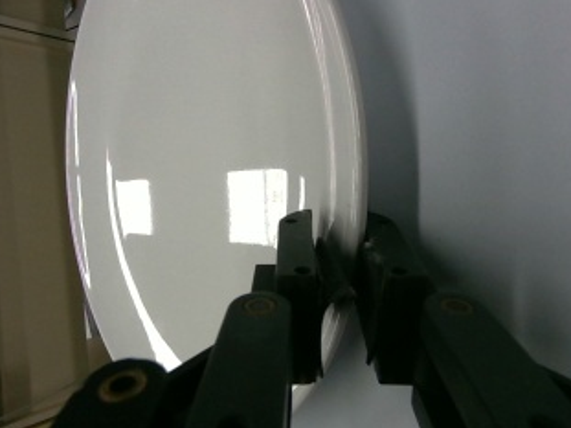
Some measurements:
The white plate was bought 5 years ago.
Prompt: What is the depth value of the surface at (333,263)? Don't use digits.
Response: three inches

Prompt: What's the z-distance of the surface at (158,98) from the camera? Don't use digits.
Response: seven inches

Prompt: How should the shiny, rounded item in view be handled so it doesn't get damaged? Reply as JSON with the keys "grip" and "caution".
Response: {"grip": "hold it firmly but gently by the rim", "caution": "move it slowly and set it down softly, as it could chip or break"}

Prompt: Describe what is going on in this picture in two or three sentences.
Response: A black gripper has its jaws on either side of the rim of a glossy white plate. The plate shows bright reflections that look like windows, and there is a plain grey surface beside it. Something brownish can be seen at the left edge of the picture.

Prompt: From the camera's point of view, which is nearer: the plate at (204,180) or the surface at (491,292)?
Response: the surface at (491,292)

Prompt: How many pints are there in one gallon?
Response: There are 8 pints in one gallon.

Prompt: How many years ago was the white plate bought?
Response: The white plate was bought 5 years ago.

